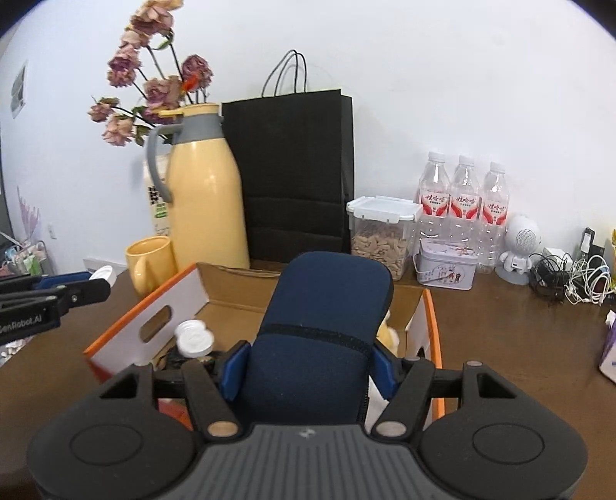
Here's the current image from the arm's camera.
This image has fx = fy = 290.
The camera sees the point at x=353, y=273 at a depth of 143 mm.
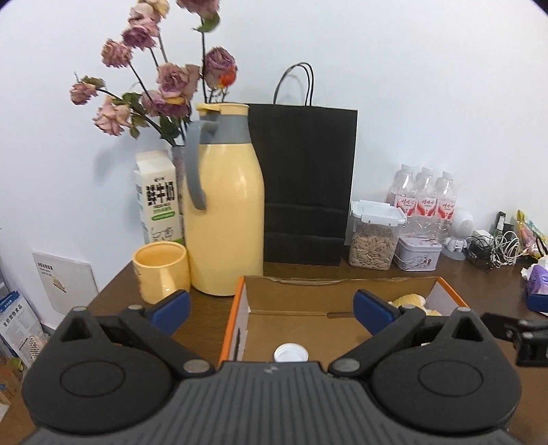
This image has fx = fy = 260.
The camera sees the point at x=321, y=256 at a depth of 540 mm.
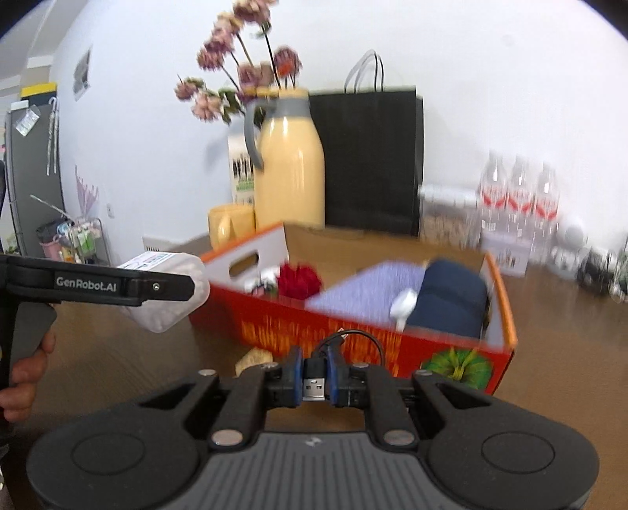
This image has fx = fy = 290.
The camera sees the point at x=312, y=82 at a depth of 623 mm.
